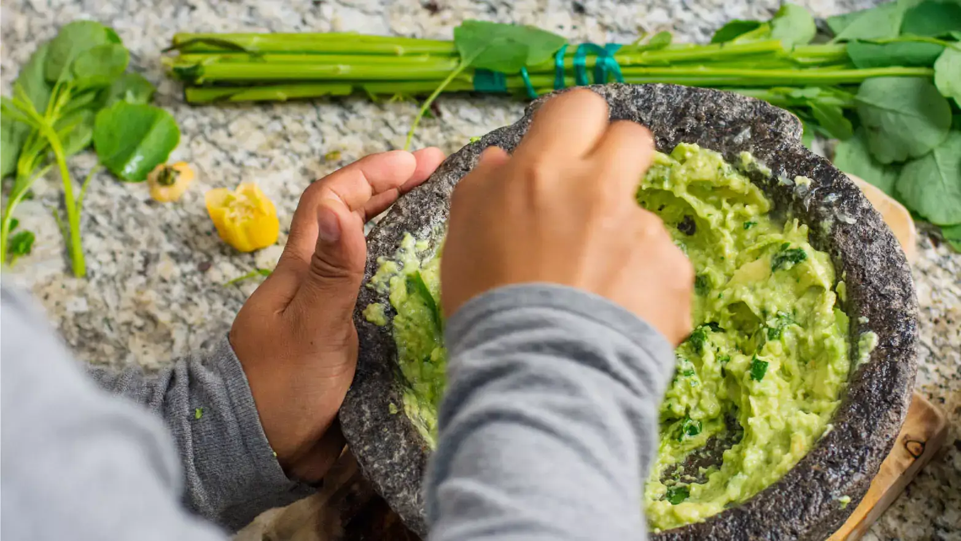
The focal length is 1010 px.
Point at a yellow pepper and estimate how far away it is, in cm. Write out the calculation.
Location: (243, 216)
Endpoints: (207, 191), (276, 241)
Apparent size = √((276 − 207)² + (241 − 191)²) = 85 px
Real size ≈ 3.8 cm
Distance from the camera = focal length × real size ÷ apparent size = 1010 × 3.8 ÷ 85 = 45.2 cm
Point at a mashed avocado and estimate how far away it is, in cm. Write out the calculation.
Location: (731, 348)
Endpoints: (369, 309), (865, 348)
Apparent size = √((865 − 369)² + (348 − 309)²) = 498 px
Real size ≈ 16.5 cm
Distance from the camera = focal length × real size ÷ apparent size = 1010 × 16.5 ÷ 498 = 33.5 cm
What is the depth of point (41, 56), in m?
0.51
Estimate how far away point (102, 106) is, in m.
0.51
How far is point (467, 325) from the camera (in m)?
0.24
